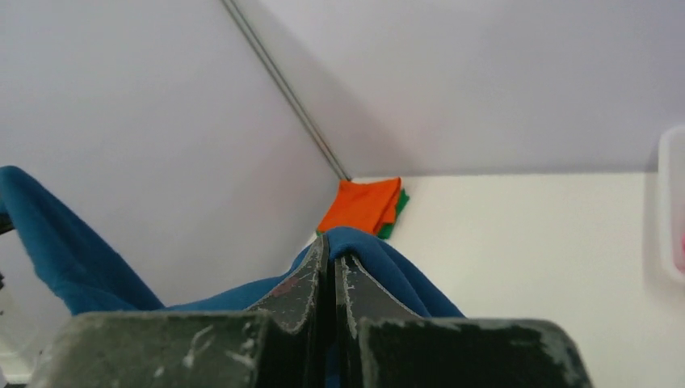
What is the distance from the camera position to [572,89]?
2.250 feet

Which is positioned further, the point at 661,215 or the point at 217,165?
the point at 217,165

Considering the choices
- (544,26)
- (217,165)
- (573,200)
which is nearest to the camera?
(544,26)

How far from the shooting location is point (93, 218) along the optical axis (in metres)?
0.76

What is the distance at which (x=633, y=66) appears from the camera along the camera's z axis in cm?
60.7

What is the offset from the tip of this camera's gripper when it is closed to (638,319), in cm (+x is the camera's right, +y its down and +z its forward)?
(46.2, 17.0, 38.5)

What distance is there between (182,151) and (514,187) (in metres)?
0.84

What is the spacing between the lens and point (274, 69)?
1.08m

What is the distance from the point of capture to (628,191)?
697 mm

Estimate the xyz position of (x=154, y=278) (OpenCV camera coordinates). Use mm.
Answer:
(-465, 203, 856)

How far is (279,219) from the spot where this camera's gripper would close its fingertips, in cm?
99.9

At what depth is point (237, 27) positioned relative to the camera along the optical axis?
3.268ft

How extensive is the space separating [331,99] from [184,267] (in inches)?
24.93

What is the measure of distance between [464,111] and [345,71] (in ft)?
1.11

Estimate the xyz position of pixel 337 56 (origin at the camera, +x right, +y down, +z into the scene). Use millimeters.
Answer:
(-15, -374, 931)

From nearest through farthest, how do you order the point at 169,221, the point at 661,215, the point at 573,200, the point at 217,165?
the point at 661,215
the point at 573,200
the point at 169,221
the point at 217,165

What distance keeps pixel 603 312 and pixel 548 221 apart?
0.22 metres

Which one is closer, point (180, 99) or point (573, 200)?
point (573, 200)

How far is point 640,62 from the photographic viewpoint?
598 mm

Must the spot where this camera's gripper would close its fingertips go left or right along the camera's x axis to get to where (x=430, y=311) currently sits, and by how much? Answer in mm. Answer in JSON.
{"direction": "right", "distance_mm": 40}

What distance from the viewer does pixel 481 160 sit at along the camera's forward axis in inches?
36.65

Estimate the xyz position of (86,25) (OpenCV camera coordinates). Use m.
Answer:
(-0.549, -0.365, 0.737)

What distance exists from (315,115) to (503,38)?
627 mm

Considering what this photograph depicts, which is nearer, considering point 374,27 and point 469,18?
point 469,18

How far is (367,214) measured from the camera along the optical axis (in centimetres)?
98.3

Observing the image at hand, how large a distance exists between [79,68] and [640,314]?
1.14 metres

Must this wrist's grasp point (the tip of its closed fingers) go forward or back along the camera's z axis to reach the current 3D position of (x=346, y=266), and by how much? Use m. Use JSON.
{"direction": "back", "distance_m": 0.042}
